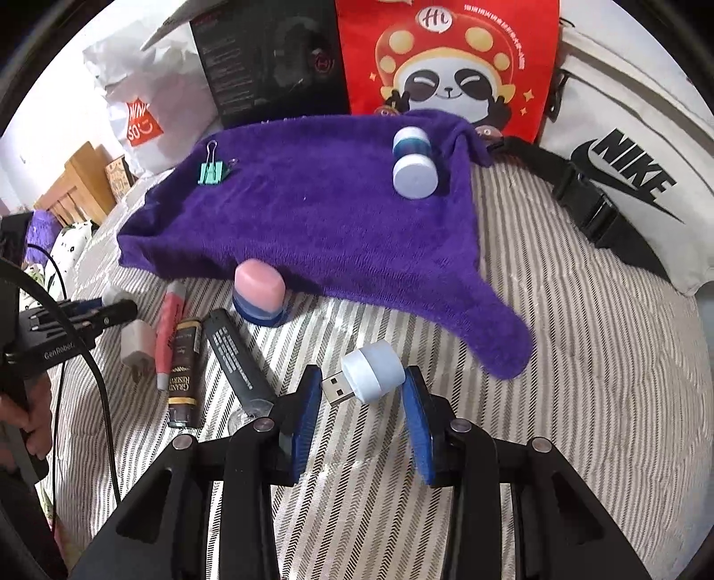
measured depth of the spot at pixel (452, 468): 2.5 inches
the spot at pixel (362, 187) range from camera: 9.0 inches
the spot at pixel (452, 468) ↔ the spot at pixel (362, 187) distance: 8.8 inches
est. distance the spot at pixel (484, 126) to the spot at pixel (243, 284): 11.5 inches
